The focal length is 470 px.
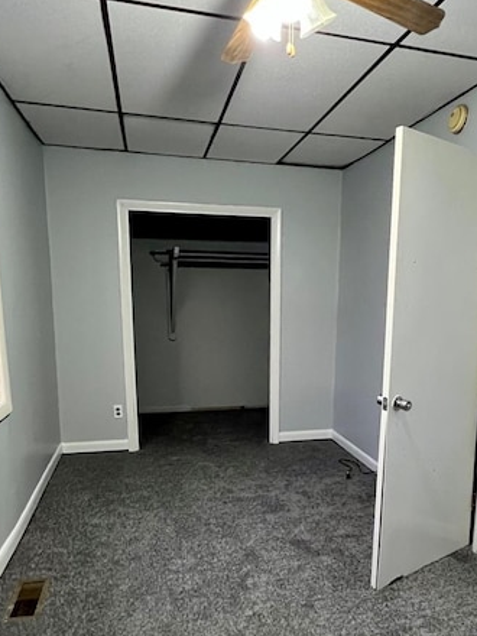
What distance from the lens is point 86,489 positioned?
3251 millimetres

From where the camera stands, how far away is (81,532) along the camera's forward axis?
8.65ft

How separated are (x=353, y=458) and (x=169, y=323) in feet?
8.54

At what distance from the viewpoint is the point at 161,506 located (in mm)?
2958

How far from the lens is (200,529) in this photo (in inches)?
104

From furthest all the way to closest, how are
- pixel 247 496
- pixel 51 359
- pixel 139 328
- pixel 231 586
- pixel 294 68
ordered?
pixel 139 328, pixel 51 359, pixel 247 496, pixel 294 68, pixel 231 586

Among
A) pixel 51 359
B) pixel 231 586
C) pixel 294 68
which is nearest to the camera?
pixel 231 586

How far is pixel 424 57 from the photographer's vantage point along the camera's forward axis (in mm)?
2324

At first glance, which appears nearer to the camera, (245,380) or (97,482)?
(97,482)

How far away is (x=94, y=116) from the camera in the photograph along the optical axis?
3.26 meters

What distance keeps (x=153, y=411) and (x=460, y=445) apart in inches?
153

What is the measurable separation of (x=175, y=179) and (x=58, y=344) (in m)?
1.64

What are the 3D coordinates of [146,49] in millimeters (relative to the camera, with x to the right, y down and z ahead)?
(-396, -1181, 2374)

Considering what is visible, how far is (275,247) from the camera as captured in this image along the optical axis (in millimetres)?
4208

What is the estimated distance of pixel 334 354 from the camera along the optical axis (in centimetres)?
437

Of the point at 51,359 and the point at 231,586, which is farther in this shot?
the point at 51,359

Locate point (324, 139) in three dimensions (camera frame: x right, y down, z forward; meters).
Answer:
(0.64, -1.23, 3.51)

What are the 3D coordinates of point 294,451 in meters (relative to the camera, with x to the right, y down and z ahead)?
(0.51, 1.23, 4.02)

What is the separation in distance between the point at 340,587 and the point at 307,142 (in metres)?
2.96

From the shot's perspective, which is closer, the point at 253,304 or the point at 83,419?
the point at 83,419

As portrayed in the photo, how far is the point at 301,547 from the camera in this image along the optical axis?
95.2 inches

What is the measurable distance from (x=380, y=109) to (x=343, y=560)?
103 inches

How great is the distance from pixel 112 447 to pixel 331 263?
8.38 feet
